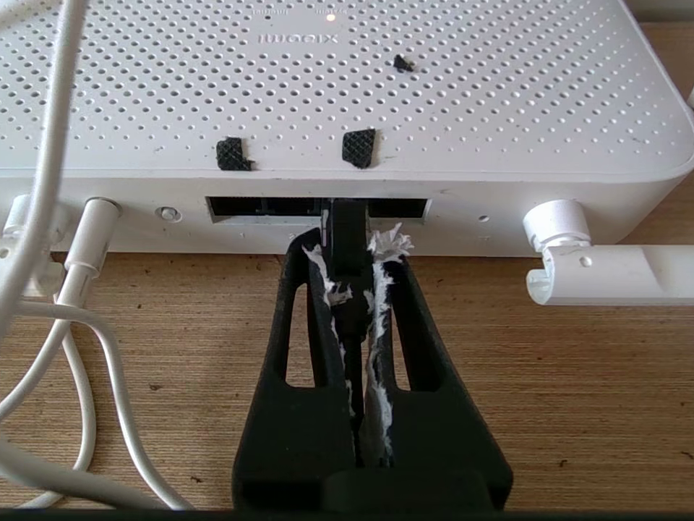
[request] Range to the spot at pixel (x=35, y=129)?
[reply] 109 millimeters
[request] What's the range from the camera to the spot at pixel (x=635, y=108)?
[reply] 125 millimeters
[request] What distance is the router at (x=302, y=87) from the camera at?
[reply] 120 millimeters
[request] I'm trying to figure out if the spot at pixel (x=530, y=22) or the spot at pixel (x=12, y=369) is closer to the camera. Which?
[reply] The spot at pixel (x=12, y=369)
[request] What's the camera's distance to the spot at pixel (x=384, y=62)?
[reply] 128 millimeters
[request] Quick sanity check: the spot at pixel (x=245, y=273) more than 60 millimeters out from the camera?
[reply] Yes
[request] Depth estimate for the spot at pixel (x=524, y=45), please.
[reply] 135 millimeters
